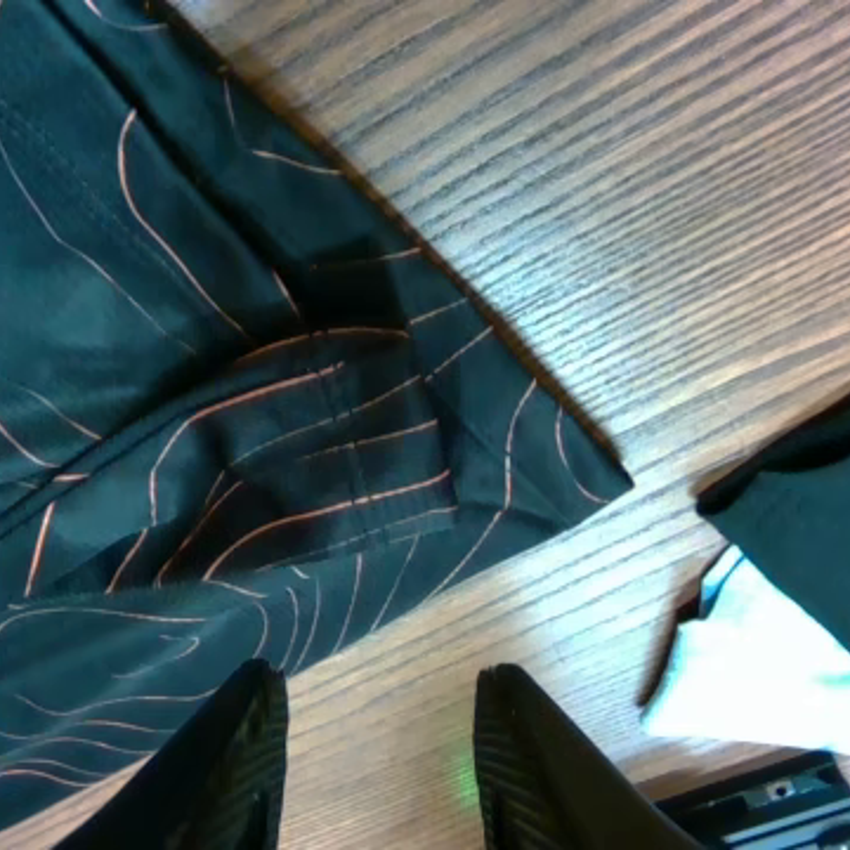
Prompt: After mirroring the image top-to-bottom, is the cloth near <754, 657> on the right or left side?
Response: Right.

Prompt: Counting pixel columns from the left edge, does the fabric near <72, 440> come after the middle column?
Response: No.

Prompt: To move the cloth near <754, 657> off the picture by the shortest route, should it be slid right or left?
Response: Right.

